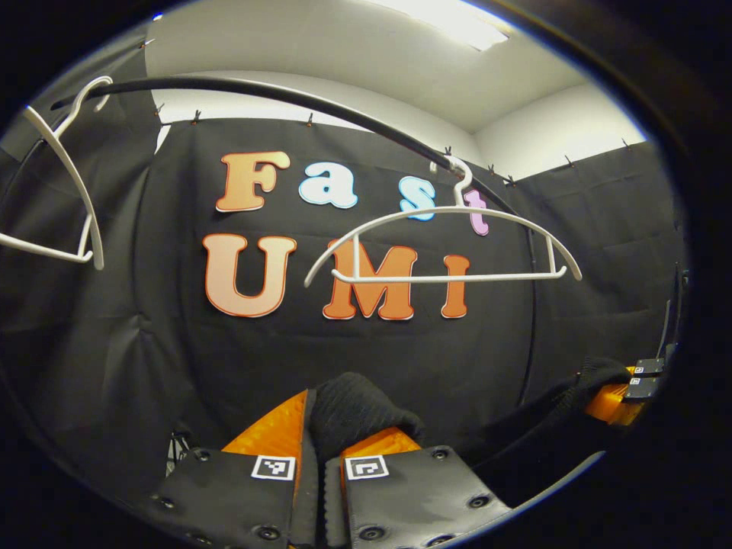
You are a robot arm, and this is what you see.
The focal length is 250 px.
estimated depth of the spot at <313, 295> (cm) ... 79.7
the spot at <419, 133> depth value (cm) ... 154.6
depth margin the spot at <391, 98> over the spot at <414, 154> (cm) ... 46.8
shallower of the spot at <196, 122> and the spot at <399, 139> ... spot at <399, 139>
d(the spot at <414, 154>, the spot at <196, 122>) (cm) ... 105.1
